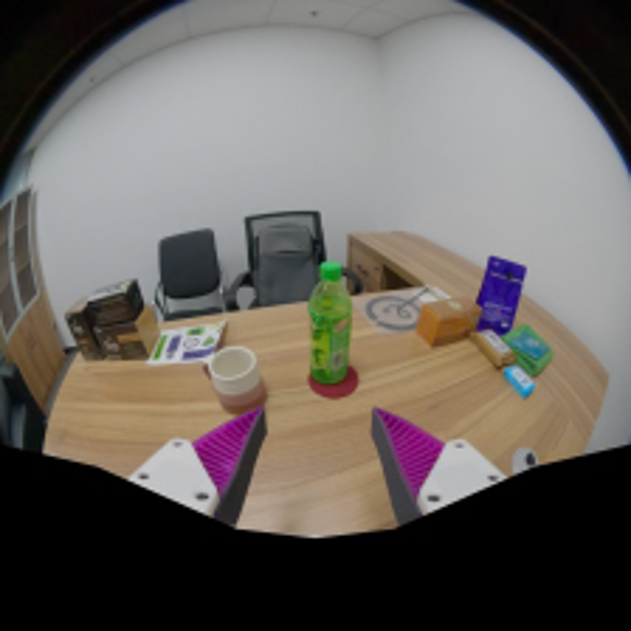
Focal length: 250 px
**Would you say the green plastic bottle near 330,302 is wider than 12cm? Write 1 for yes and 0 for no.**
0

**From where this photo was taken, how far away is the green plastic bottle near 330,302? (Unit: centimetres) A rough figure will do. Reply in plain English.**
In this image, the depth of the green plastic bottle near 330,302 is roughly 34cm.

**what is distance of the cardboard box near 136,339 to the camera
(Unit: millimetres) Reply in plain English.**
The cardboard box near 136,339 sits 421mm from the camera.

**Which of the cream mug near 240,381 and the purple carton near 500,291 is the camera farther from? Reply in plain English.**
Comparing the cream mug near 240,381 with the purple carton near 500,291, the object at greater depth is the purple carton.

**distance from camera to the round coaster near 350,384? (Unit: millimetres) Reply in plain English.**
The distance from the camera to the round coaster near 350,384 is 406mm.

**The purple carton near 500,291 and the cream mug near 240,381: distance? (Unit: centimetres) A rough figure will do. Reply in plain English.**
The purple carton near 500,291 and the cream mug near 240,381 sit about 59cm from each other.

